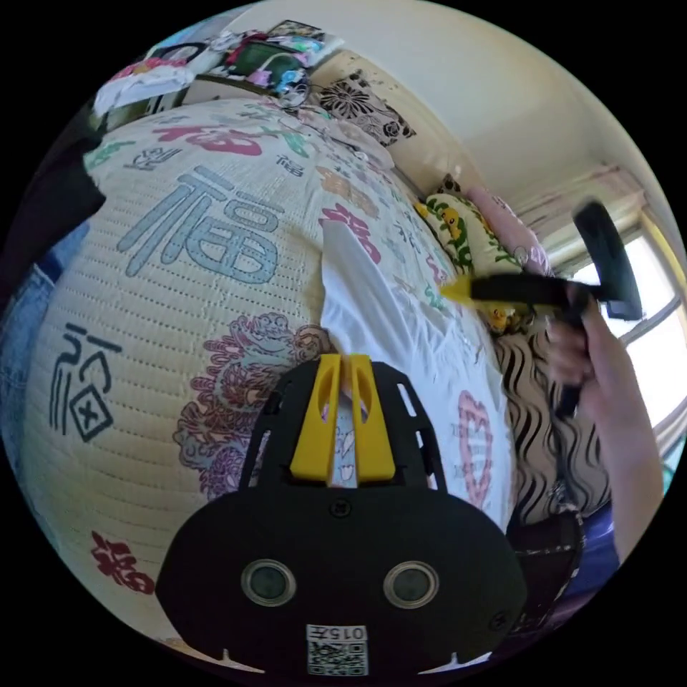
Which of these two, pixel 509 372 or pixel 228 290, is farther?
pixel 509 372

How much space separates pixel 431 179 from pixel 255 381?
1.833 metres

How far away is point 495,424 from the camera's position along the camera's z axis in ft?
1.548

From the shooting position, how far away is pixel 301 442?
6.9 centimetres

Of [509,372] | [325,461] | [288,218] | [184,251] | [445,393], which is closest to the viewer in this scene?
[325,461]

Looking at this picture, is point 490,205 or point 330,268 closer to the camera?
point 330,268

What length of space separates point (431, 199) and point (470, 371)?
1.101 meters

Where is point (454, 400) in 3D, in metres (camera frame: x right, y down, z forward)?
(0.181, 0.085, 0.306)

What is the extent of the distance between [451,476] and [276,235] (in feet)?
1.257

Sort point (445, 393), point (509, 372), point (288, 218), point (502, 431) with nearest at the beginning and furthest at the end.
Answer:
point (288, 218) < point (445, 393) < point (502, 431) < point (509, 372)

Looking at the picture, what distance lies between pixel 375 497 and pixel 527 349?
120.8cm

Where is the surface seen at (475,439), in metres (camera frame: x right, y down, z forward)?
(0.254, 0.177, 0.326)

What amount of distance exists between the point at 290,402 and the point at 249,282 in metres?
0.116

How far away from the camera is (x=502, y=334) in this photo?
0.945 m

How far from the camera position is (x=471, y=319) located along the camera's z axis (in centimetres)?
66.5

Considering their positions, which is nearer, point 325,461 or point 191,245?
point 325,461

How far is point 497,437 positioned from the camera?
1.493 feet

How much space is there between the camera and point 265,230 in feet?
0.585

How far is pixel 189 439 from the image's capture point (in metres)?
0.087

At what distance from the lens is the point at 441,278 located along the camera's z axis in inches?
21.23

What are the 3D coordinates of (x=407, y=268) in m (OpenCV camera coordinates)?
(0.123, -0.166, 0.377)

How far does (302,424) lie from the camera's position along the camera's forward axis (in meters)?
0.077

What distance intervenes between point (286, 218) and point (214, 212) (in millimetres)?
87
